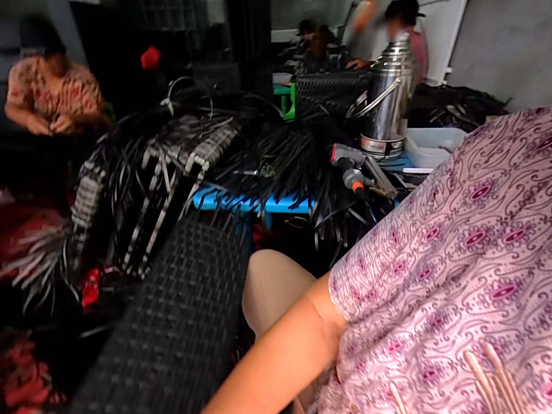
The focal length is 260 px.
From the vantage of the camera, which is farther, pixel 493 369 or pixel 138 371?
pixel 138 371

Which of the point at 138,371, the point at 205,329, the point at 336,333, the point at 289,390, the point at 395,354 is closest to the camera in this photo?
the point at 395,354

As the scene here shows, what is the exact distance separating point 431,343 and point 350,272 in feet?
0.377

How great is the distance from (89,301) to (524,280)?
51.87 inches

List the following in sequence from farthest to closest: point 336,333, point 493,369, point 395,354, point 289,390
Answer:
point 336,333 > point 289,390 > point 395,354 > point 493,369

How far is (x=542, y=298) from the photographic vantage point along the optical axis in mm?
134

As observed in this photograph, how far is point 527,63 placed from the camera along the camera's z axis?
113.1cm

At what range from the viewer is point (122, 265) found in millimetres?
1156

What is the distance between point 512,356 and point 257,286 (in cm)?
48.2

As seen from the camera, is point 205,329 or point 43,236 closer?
point 205,329

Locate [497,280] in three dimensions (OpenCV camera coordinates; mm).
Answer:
(133, 44, 156)

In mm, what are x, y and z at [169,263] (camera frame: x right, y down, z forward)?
(-209, 111, 516)

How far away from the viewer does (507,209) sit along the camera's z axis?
168 mm

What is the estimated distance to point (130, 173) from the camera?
2.669 feet

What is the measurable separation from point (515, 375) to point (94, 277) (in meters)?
1.387

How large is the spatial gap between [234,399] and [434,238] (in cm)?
23.9

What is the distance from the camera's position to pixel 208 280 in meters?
0.530

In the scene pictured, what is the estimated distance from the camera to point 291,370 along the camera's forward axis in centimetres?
29.0

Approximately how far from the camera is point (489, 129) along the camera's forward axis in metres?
0.193

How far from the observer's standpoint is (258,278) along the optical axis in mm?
585

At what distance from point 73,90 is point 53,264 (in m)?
1.146

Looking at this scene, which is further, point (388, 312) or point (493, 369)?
point (388, 312)

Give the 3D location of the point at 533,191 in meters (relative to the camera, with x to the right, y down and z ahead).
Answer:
(0.161, -0.010, 0.163)
